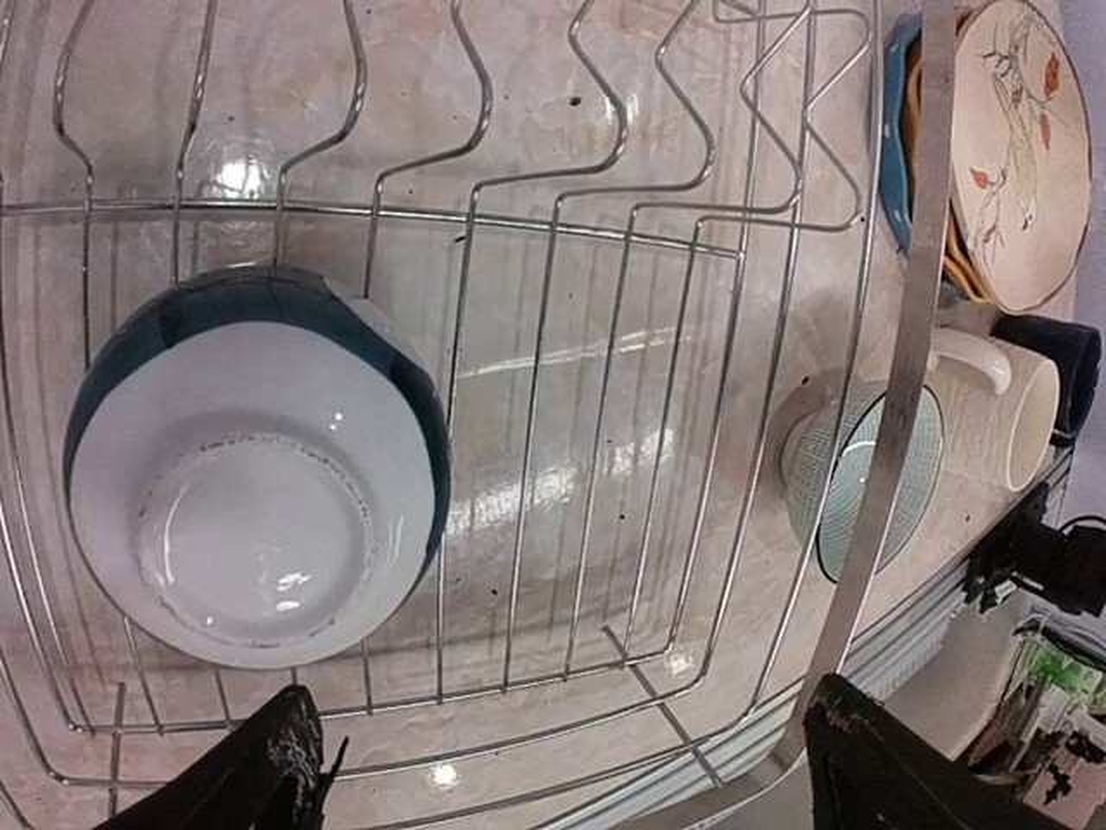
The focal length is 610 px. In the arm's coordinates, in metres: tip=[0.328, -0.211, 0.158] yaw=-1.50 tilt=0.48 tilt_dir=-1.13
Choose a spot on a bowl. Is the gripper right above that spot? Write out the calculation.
Bowl: pixel (254, 462)
Where the gripper would land: (443, 548)
Offset right in the picture: about -0.042 m
Offset up in the picture: about 0.035 m
Picture right, in the arm's axes = (cos(yaw), sin(yaw)) = (cos(-1.50), sin(-1.50)) = (0.071, -0.997)
Picture up, in the arm's axes = (-sin(yaw), cos(yaw)) = (0.997, 0.071)
Move = offset right * picture right + offset up * picture up = -0.042 * (0.071, -0.997) + 0.035 * (0.997, 0.071) = (0.032, 0.044) m
Goal = tip + move = (0.328, -0.211) + (0.032, 0.044) = (0.360, -0.167) m
Length of the move = sqrt(0.032^2 + 0.044^2) = 0.054 m
Lined up (within 0.02 m)? 0.054 >= 0.02, so no
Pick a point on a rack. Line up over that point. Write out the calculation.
Rack: pixel (700, 173)
Where the gripper would land: (443, 548)
Offset right in the picture: about 0.144 m
Offset up in the picture: about 0.105 m
Picture right, in the arm's axes = (cos(yaw), sin(yaw)) = (cos(-1.50), sin(-1.50)) = (0.071, -0.997)
Picture up, in the arm's axes = (-sin(yaw), cos(yaw)) = (0.997, 0.071)
Move = offset right * picture right + offset up * picture up = 0.144 * (0.071, -0.997) + 0.105 * (0.997, 0.071) = (0.115, -0.136) m
Goal = tip + move = (0.328, -0.211) + (0.115, -0.136) = (0.443, -0.347) m
Length of the move = sqrt(0.115^2 + (-0.136)^2) = 0.178 m
Lined up before moving (within 0.02 m)? 0.178 >= 0.02, so no
